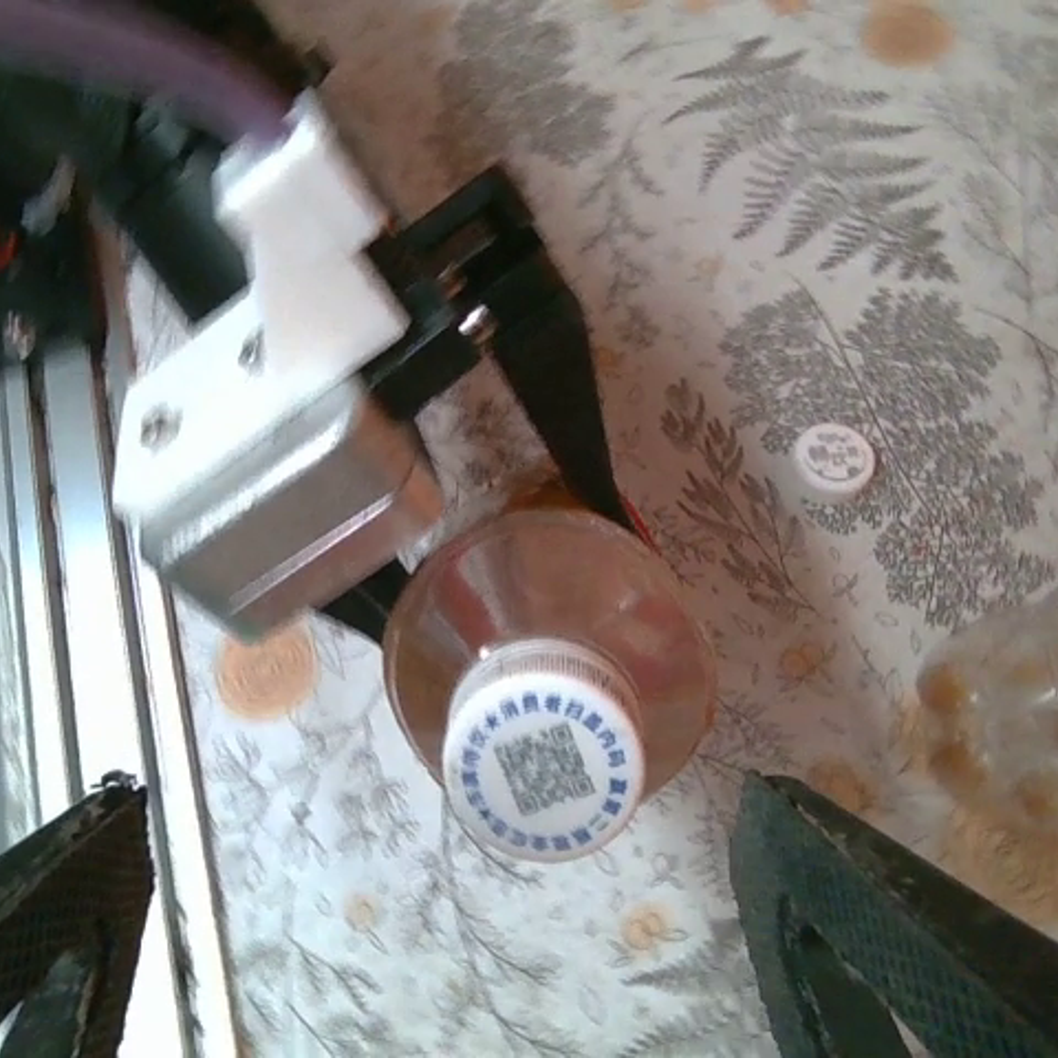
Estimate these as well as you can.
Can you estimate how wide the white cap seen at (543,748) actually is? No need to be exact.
About 3 centimeters
